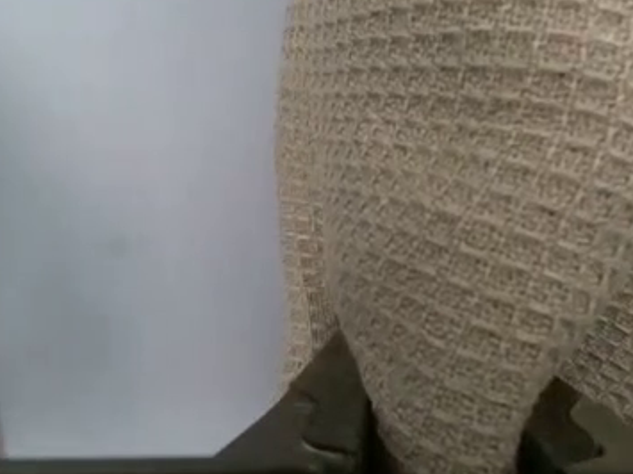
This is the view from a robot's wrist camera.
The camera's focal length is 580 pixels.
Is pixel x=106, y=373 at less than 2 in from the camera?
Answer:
nope
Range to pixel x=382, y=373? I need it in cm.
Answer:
approximately 7.5 cm
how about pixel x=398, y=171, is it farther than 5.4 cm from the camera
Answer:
yep
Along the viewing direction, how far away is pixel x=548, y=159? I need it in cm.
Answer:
approximately 6.6 cm
